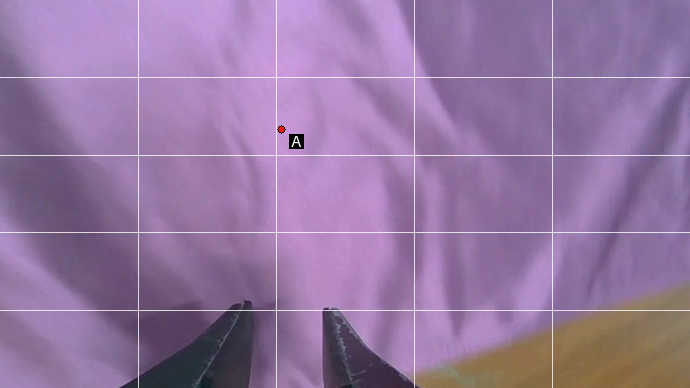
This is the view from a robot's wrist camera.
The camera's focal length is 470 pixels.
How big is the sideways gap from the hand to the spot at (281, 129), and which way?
Centering the tool tip on the spot at (281, 129) calls for a sideways translation of 0.002 metres left.
